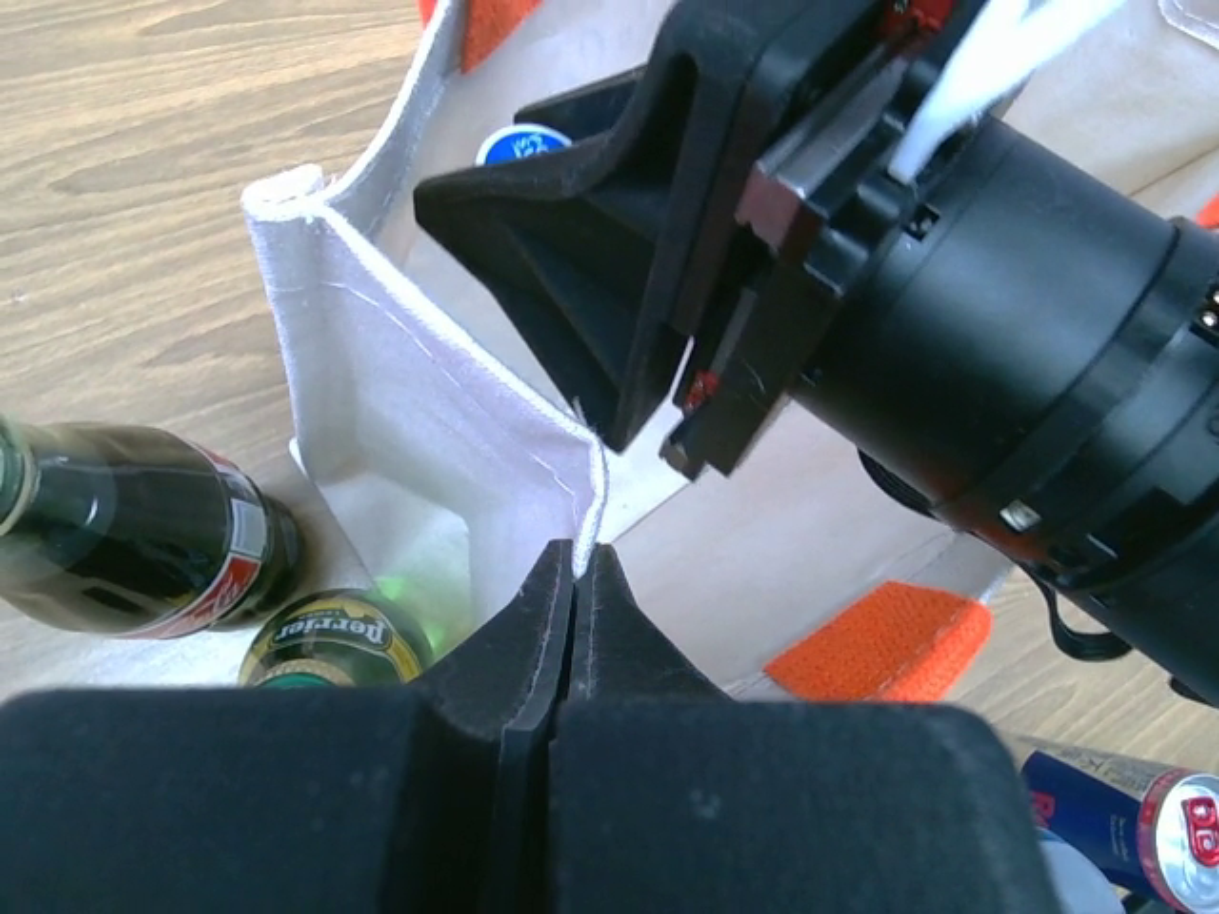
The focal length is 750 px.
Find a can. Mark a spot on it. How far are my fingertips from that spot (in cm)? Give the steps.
Where the fingertips would meet: pixel (582, 560), depth ≈ 14.9 cm
Can: pixel (1139, 817), depth ≈ 28.8 cm
Ahead = object depth - fingertip depth = 28.8 - 14.9 = 13.9 cm
Right of the fingertips ≈ 21.2 cm
Down from the fingertips ≈ 11.9 cm
Total distance = sqrt(ahead^2 + right^2 + down^2) = sqrt(13.9^2 + 21.2^2 + 11.9^2) = 28.0 cm
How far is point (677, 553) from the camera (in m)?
0.380
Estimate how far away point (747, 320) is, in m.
0.106
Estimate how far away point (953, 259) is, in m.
0.102
